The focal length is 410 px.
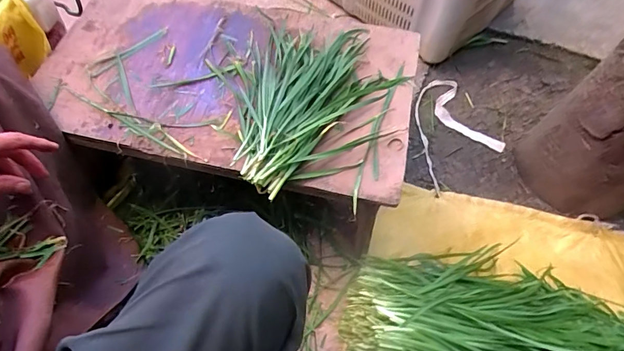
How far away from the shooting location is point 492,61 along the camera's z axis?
115.1 centimetres

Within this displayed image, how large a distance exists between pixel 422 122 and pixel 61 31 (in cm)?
82.1

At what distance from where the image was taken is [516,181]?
38.16 inches

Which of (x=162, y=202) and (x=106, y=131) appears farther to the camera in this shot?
(x=162, y=202)

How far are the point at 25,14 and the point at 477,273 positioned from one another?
92.1 centimetres

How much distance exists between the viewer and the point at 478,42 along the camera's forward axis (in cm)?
115.3

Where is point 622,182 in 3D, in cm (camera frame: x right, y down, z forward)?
(57.8, 1.4, 80.9)

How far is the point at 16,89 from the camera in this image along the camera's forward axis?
52.5 cm

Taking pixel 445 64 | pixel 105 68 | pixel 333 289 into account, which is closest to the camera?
pixel 105 68

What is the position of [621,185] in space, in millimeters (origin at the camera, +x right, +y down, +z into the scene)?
(581, 19, 814)

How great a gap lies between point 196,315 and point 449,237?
2.233 feet

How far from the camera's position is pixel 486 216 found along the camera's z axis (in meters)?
0.91

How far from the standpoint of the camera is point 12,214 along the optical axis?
463 millimetres

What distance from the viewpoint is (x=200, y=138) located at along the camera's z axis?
0.62 m

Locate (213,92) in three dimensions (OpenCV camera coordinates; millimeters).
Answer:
(-165, -138, 667)

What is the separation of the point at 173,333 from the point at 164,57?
0.52 metres

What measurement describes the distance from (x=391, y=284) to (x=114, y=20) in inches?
27.32

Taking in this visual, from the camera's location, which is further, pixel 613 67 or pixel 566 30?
pixel 566 30

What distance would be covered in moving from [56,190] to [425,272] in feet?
2.17

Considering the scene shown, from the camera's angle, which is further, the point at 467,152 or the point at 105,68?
the point at 467,152

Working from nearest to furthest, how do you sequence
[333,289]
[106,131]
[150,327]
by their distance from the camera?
[150,327]
[106,131]
[333,289]

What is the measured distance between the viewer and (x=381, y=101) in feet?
2.23

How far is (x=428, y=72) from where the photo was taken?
1.10 meters
